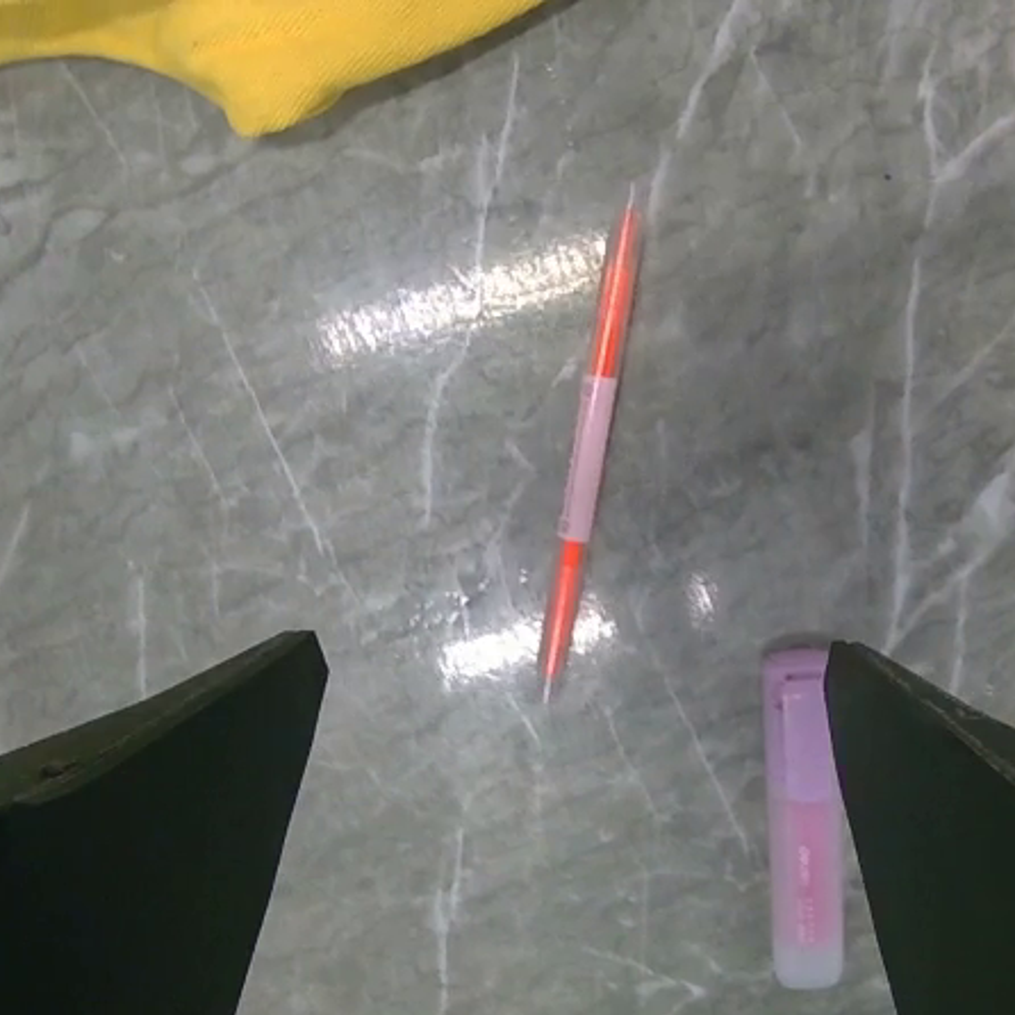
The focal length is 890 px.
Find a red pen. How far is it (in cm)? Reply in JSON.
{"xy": [617, 283], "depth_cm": 25.0}
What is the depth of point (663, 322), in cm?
25.5
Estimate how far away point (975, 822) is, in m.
0.090
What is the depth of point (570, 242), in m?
0.250
